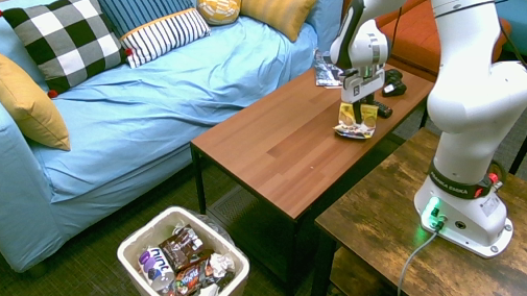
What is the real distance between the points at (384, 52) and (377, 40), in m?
0.042
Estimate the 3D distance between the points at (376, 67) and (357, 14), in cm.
30.4
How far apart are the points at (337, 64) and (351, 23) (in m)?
0.147
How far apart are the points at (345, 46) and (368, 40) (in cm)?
8.6
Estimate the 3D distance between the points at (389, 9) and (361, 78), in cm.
32.1
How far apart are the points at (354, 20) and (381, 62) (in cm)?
19.7
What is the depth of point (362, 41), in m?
1.195
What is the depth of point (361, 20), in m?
1.084
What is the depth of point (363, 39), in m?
1.200
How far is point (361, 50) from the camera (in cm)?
118.7
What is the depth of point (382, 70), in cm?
139.0
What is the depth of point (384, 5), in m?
1.036
